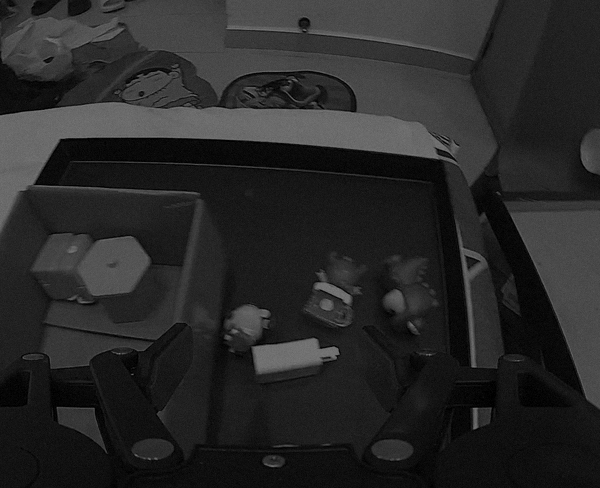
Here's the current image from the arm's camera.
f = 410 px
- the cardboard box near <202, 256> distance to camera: 266 mm
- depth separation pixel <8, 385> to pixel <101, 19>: 1326 mm
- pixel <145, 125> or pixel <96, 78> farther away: pixel <96, 78>
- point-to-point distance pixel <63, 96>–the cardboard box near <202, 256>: 1222 mm
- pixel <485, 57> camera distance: 1283 mm
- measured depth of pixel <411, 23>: 1247 mm
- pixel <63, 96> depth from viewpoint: 1121 mm
